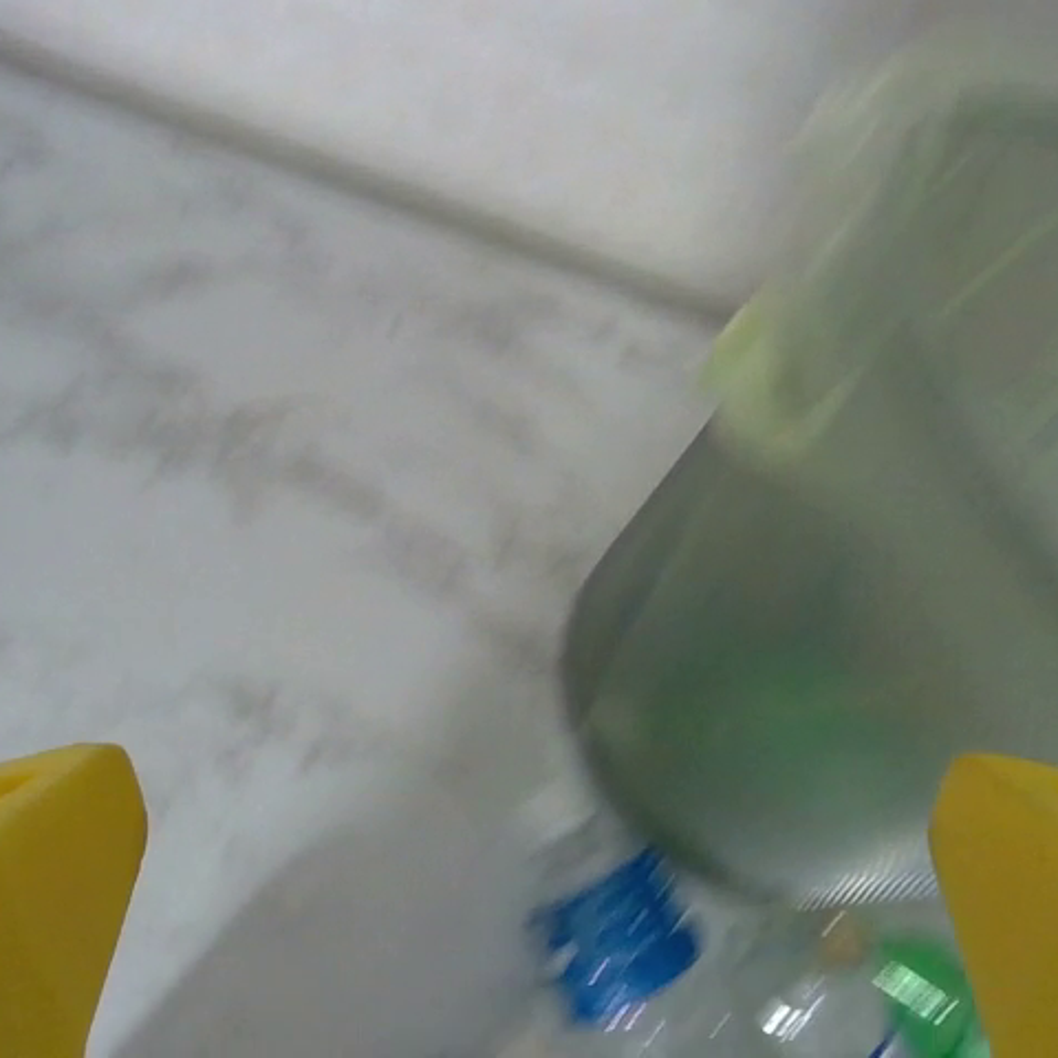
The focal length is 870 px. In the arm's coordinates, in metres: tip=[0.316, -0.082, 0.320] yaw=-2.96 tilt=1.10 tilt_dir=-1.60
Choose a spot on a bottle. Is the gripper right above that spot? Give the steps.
Bottle: at (635, 990)
Going straight down, the gripper lands at: (246, 971)
Gap right in the picture: about 0.141 m
Gap up in the picture: about -0.004 m
Picture right, in the arm's axes = (cos(yaw), sin(yaw)) = (cos(-2.96), sin(-2.96)) = (-0.984, -0.181)
Picture up, in the arm's axes = (-sin(yaw), cos(yaw)) = (0.181, -0.984)
Move = gap right * picture right + gap up * picture up = 0.141 * (-0.984, -0.181) + (-0.004) * (0.181, -0.984) = (-0.139, -0.022) m
Target = tip + move = (0.316, -0.082) + (-0.139, -0.022) = (0.177, -0.104) m
Distance to move = sqrt((-0.139)^2 + (-0.022)^2) = 0.141 m
Lined up (within 0.02 m)? 0.141 >= 0.02, so no
